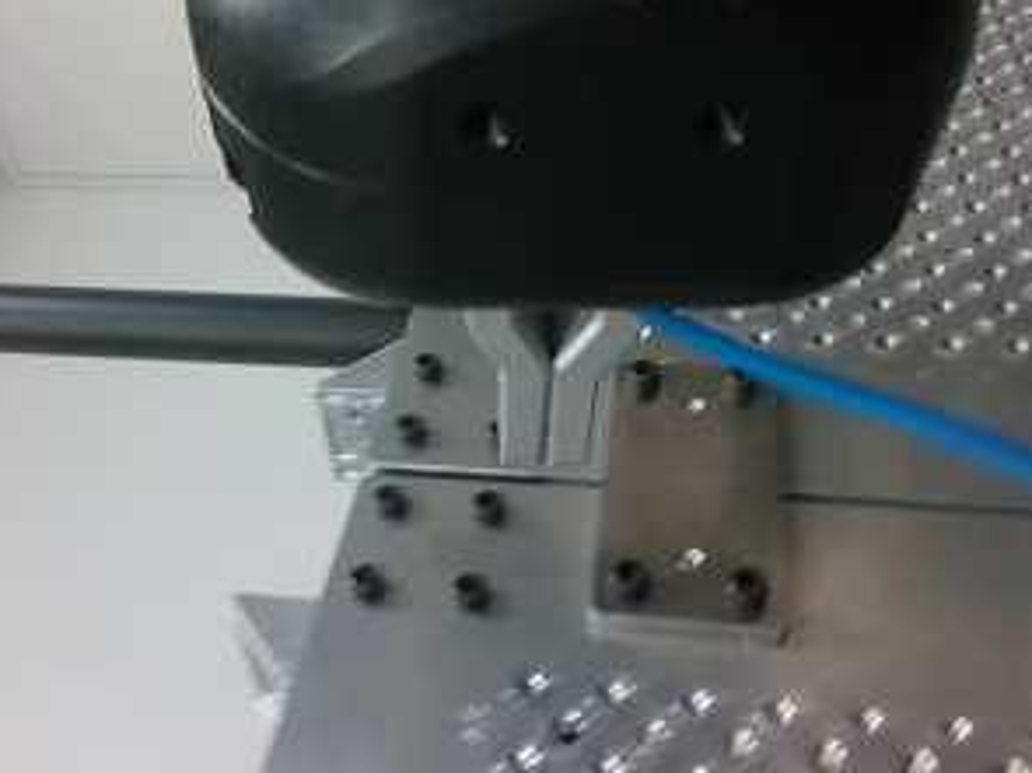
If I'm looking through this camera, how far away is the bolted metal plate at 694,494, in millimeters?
305

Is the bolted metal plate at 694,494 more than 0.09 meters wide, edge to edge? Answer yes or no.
No

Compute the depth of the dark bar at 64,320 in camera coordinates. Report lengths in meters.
0.451

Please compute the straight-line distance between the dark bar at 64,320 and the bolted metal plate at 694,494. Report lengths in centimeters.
28.3

